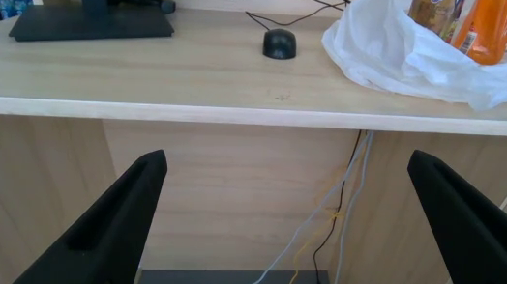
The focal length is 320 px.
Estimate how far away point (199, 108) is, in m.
0.329
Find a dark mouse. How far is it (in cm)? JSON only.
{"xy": [279, 42], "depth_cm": 45.0}
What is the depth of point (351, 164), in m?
0.903
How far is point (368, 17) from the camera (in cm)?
38.4
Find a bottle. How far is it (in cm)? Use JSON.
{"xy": [481, 41], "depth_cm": 43.5}
